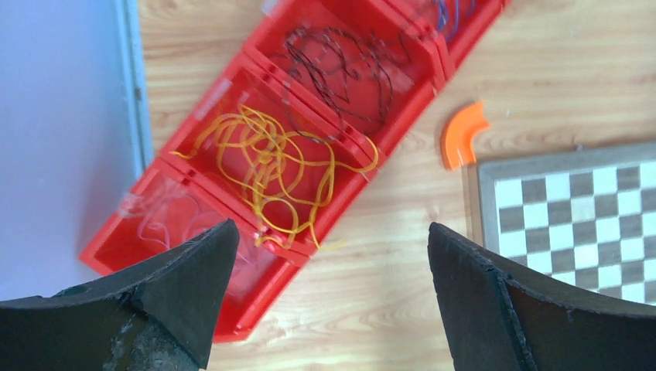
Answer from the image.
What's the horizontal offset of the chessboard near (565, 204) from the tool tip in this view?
11.0 in to the right
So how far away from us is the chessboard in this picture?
approximately 15.7 in
